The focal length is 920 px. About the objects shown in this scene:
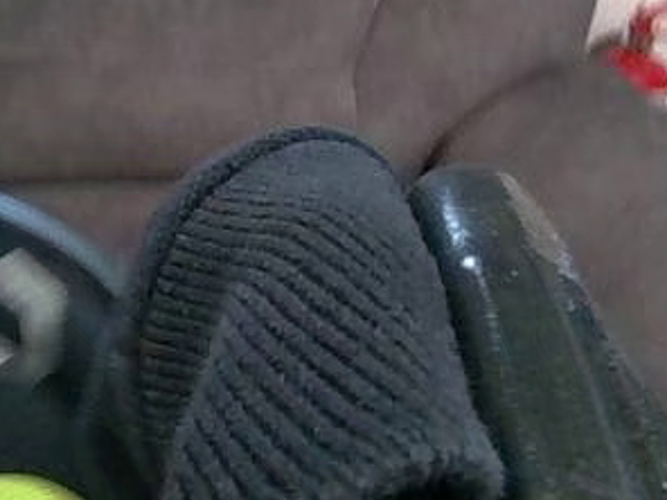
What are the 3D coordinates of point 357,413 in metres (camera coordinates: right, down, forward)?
(0.002, 0.011, 0.059)

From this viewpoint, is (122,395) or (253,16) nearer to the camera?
(122,395)

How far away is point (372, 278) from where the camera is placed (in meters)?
0.07

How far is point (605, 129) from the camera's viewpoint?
3.086 feet

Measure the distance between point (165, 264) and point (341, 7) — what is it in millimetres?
921

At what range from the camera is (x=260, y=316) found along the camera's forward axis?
0.212 ft

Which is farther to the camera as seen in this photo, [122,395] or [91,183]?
[91,183]

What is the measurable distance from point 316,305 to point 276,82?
35.77 inches

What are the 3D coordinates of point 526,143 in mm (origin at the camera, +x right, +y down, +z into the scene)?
(198, -111, 960)

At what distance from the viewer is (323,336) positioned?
61mm

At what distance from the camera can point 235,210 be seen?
0.08 m

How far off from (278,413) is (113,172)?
2.959 feet

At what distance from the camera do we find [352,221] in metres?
0.07

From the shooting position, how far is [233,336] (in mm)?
65

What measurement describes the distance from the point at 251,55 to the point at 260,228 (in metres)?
0.89

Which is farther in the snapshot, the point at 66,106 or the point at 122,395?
the point at 66,106

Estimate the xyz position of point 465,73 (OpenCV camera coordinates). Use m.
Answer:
(0.143, -0.193, 1.015)

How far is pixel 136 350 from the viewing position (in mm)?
80

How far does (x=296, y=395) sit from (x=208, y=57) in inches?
35.49

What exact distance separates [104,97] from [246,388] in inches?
34.94

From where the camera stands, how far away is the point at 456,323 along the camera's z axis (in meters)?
0.07
